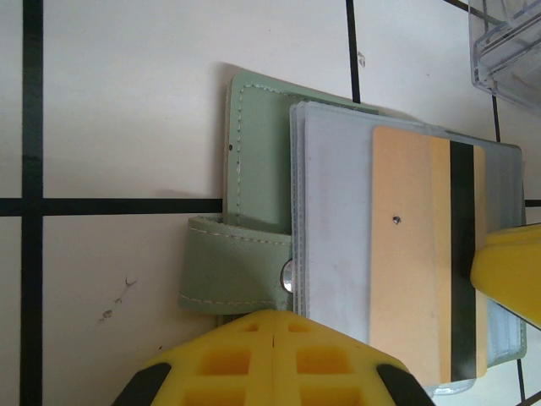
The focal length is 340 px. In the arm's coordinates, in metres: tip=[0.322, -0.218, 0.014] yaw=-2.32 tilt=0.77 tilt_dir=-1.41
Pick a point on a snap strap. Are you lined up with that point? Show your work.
Snap strap: pixel (232, 266)
Where the gripper would land if it went straight down: (263, 322)
Offset right in the image ~ -0.015 m
Offset up in the image ~ 0.018 m
Image right, in the arm's axes = (cos(yaw), sin(yaw)) = (cos(-2.32), sin(-2.32)) = (-0.681, -0.732)
Image up, in the arm's axes = (-sin(yaw), cos(yaw)) = (0.732, -0.681)
Move = offset right * image right + offset up * image up = -0.015 * (-0.681, -0.732) + 0.018 * (0.732, -0.681) = (0.023, -0.001) m
Target = tip + move = (0.322, -0.218) + (0.023, -0.001) = (0.345, -0.219) m
Length of the move = sqrt(0.023**2 + (-0.001)**2) = 0.023 m
Lined up (within 0.02 m)? 0.023 >= 0.02, so no
